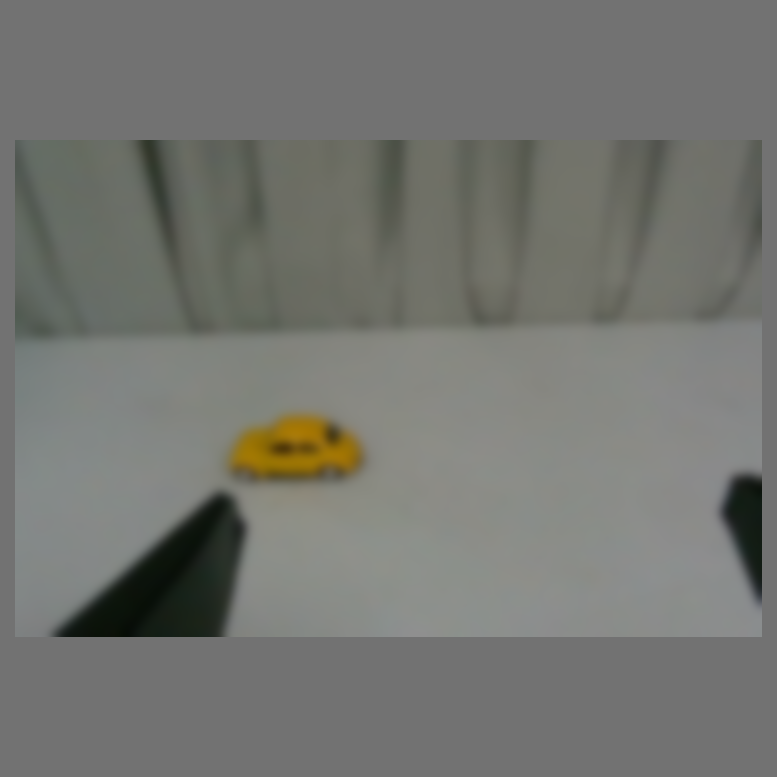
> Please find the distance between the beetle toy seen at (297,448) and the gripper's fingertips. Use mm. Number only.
368
